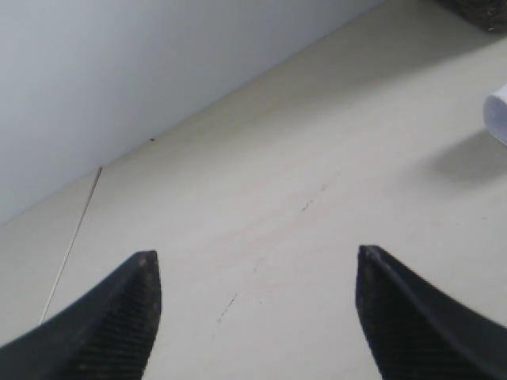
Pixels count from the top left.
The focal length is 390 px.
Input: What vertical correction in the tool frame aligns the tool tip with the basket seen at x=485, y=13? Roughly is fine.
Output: 3 inches up
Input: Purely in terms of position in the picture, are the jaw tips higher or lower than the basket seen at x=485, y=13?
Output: Lower
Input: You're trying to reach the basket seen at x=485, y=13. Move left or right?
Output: Right
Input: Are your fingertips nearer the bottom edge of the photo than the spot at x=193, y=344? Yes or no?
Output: No
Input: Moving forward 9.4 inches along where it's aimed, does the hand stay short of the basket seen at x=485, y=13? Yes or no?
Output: Yes
